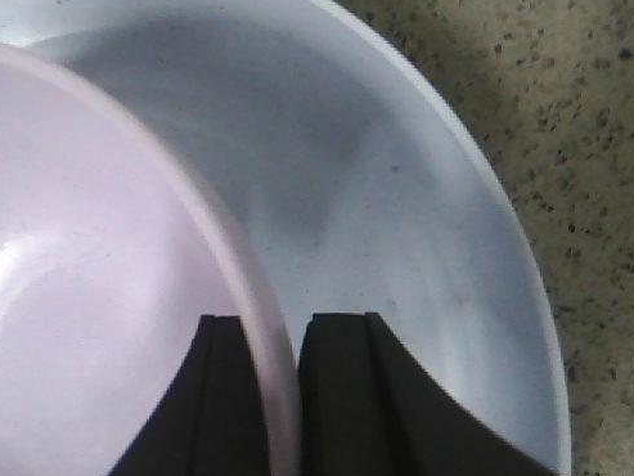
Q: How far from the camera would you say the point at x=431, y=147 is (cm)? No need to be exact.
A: Approx. 15 centimeters
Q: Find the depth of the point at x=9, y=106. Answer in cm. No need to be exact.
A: Approx. 12 centimeters
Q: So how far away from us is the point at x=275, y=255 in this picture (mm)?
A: Approx. 165 millimeters
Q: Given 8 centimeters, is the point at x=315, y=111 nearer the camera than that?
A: No
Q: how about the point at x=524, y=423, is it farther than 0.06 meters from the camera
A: Yes
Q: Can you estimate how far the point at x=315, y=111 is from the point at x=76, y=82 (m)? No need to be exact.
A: Approx. 0.07 meters
